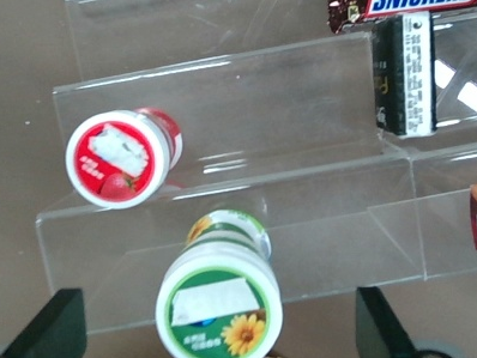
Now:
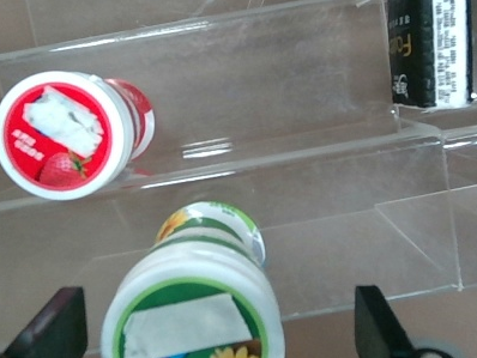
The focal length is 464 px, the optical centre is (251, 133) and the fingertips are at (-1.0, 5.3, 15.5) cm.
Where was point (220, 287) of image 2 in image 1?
[237, 273]
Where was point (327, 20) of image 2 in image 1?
[324, 59]
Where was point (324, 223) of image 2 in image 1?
[317, 225]
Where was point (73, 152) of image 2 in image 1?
[126, 173]
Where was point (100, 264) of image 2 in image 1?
[143, 255]
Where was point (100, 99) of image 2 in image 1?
[145, 134]
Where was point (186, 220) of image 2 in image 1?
[211, 225]
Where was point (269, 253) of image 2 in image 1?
[273, 249]
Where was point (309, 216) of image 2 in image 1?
[306, 219]
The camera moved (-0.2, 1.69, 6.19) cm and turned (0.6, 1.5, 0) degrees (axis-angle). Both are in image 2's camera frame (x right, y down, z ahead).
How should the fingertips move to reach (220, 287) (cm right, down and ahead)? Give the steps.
In image 1: (237, 273)
Lens distortion: small
Corrected for the turn = (237, 273) rotated by (-0.6, -1.5, 0) degrees = (225, 278)
Shift in y = 278 - 287 = -9 px, too small to triangulate
Depth by eye ~ 13.4 cm
Right of the camera = (x - centre x) * depth / focal length = (220 - 251) * 13.4 / 464 = -0.9 cm
Down from the camera = (y - centre y) * depth / focal length = (287 - 133) * 13.4 / 464 = 4.4 cm
Offset = (right, down, depth) - fingertips = (-0.9, 4.4, 13.4) - (-1.0, 5.3, 15.5) = (0.1, -0.9, -2.1) cm
If I closed now, would that point be between the fingertips? maybe
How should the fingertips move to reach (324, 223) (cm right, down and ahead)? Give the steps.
In image 1: (317, 225)
Lens distortion: small
Corrected for the turn = (317, 225) rotated by (-0.6, -1.5, 0) degrees = (305, 230)
Shift in x = 305 - 324 = -19 px
Pixels from centre = 305 - 251 = 54 px
Depth = (focal length * move right - pixels from centre * move ahead) / shift = (464 * (-0.2) - 54 * 6.19) / (-19) = (-92.8 - 334.26) / (-19) = -427.06 / (-19) = 22.5 cm
Right of the camera = (x - centre x) * depth / focal length = (324 - 251) * 22.5 / 464 = 3.5 cm
Down from the camera = (y - centre y) * depth / focal length = (223 - 133) * 22.5 / 464 = 4.4 cm
Offset = (right, down, depth) - fingertips = (3.5, 4.4, 22.5) - (-1.0, 5.3, 15.5) = (4.5, -0.9, 7.0) cm
If I closed now, would that point be between the fingertips? no
